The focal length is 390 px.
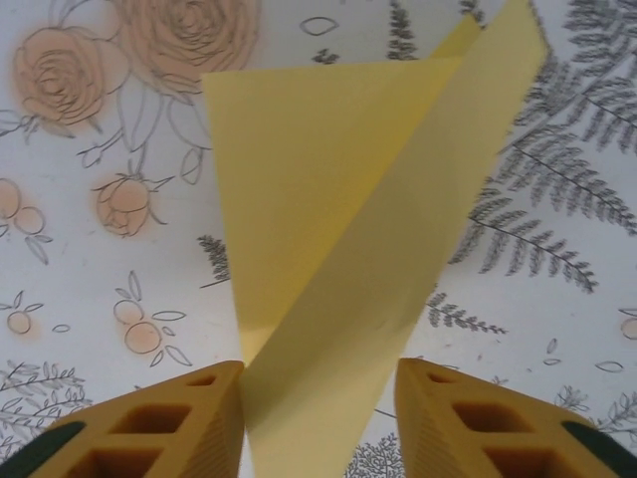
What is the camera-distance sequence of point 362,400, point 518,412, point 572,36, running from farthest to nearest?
point 362,400
point 572,36
point 518,412

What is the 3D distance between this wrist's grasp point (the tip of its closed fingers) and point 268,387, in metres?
0.019

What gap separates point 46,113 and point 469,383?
0.439 ft

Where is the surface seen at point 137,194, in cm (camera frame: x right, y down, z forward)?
(-5.5, -1.3, 11.9)

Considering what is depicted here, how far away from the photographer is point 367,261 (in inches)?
4.21

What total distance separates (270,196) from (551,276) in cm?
8.8

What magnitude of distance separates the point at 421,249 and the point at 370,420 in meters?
0.064

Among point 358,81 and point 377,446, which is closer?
point 358,81

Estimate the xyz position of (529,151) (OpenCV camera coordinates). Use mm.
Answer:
(59, -24, 109)

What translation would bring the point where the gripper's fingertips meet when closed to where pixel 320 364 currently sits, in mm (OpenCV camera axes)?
(0, 1, 15)

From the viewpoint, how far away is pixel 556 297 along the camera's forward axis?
119 mm

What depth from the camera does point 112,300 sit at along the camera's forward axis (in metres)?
0.128

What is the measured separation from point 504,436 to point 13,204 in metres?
0.145

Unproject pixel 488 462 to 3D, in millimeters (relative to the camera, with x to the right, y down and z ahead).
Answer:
(24, 32, 55)

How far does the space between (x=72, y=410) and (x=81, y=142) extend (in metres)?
0.094

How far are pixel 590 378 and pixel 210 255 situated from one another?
0.417 feet

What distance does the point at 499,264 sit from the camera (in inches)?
4.61

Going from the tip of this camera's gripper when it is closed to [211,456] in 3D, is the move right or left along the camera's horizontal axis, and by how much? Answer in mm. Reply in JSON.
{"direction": "left", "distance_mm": 19}

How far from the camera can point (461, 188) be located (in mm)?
110

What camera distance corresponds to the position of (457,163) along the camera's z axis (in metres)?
0.108

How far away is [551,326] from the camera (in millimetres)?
121

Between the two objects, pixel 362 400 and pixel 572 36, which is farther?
pixel 362 400

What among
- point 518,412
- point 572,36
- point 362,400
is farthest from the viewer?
point 362,400

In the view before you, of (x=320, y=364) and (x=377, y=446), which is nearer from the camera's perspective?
(x=320, y=364)

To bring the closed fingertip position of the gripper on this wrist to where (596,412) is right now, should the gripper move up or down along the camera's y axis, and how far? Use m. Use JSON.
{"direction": "down", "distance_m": 0.023}

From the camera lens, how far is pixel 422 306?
12.1 centimetres

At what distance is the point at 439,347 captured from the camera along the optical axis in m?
0.125
